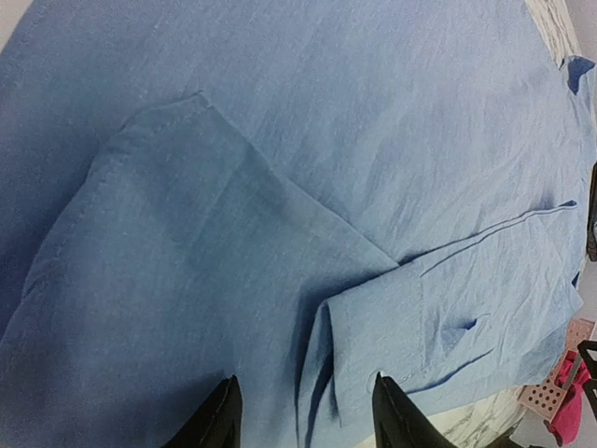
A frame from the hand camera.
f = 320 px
distance camera the shirt located at (326, 140)
[inches] -> approx. 4.0in
Can you estimate how far the spot at pixel (231, 36) is from the shirt located at (326, 140) in inches? -> approx. 1.8in
Depth to the spot at pixel (98, 203), please. [inches] -> approx. 2.6in
How far is it from the spot at pixel (101, 401) over to the spot at pixel (278, 214) in inches? -> approx. 3.1in
Estimate the distance from the camera to the spot at pixel (428, 246). [inches] -> approx. 5.6in
Give me the depth of the spot at pixel (231, 36). [inches] -> approx. 3.0in
